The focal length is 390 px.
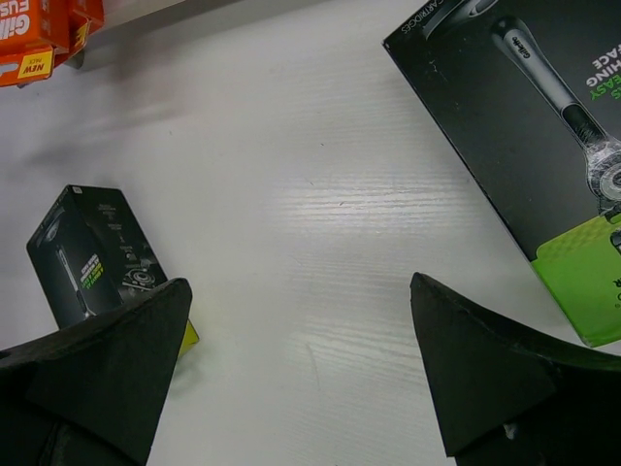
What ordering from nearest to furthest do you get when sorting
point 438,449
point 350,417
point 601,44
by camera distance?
1. point 601,44
2. point 438,449
3. point 350,417

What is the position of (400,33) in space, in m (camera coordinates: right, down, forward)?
(0.046, -0.107, 0.201)

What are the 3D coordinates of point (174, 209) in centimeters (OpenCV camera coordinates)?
(-12.9, -2.5, 35.7)

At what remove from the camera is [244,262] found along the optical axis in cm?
32.1

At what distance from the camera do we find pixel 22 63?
0.904ft

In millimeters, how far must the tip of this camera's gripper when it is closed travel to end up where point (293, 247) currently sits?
150

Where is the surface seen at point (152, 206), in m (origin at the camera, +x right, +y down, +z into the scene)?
(-0.155, -0.029, 0.370)

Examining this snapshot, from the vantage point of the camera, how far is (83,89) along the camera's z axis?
0.420 meters

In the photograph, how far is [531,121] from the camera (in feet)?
0.569

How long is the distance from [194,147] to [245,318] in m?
0.159

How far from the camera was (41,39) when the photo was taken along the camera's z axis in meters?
0.266

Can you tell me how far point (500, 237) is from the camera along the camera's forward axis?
0.755 ft

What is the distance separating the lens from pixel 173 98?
14.04 inches

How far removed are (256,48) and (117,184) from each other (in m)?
0.203

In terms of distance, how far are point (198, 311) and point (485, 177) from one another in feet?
0.868

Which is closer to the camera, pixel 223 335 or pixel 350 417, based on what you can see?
pixel 350 417

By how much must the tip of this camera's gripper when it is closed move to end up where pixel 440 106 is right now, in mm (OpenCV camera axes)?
(70, -84, 43)

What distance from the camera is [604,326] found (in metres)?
0.161

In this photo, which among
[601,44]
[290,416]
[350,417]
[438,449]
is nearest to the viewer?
[601,44]

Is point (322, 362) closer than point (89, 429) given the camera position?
No

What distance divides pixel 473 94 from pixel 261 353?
24.1cm

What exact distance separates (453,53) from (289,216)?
16.0cm

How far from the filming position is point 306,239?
0.961 ft

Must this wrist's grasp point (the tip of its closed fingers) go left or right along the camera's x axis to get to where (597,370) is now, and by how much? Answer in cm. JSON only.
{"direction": "right", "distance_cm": 4.7}

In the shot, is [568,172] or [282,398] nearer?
[568,172]

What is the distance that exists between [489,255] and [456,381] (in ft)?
0.493

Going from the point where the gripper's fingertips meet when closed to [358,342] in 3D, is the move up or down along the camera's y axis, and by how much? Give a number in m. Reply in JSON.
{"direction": "down", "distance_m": 0.057}
